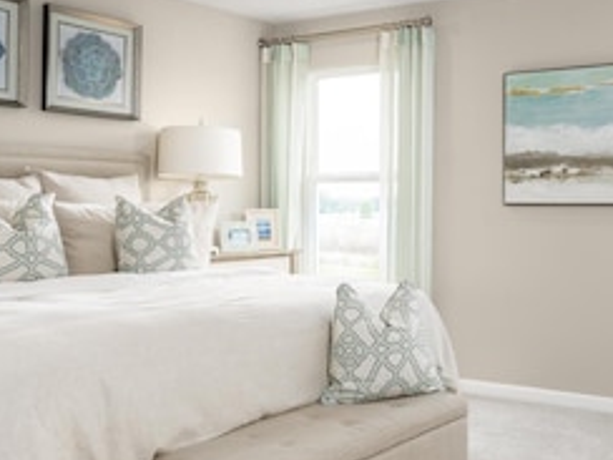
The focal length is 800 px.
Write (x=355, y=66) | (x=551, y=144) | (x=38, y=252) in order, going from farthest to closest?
(x=355, y=66) > (x=551, y=144) > (x=38, y=252)

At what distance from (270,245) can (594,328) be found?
7.56ft

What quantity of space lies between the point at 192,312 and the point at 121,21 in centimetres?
289

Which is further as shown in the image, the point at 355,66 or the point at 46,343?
the point at 355,66

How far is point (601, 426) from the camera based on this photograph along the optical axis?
3971 millimetres

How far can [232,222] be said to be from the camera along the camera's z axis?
5.63 metres

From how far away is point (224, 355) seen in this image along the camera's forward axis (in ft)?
8.70

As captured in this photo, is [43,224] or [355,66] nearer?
[43,224]

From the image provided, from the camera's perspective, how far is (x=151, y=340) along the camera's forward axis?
2532 millimetres

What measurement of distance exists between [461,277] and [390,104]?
1210 millimetres

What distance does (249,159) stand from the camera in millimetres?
5974

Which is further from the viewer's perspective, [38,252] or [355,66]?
[355,66]

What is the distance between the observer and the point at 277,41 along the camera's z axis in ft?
19.3

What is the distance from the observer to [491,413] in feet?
14.4

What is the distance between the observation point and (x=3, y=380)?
7.37 feet

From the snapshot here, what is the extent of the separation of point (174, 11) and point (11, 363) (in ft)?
11.9

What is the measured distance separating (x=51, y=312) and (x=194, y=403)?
0.54 m

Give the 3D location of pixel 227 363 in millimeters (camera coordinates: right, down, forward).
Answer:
(-232, 426, 2645)

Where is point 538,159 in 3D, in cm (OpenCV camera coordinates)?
(137, -42, 459)

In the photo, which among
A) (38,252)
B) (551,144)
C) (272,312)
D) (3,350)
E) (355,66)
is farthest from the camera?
(355,66)

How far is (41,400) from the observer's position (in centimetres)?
224

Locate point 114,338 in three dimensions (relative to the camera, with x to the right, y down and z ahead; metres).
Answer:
(-0.53, 0.32, 2.48)

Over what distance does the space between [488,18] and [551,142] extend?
2.94ft
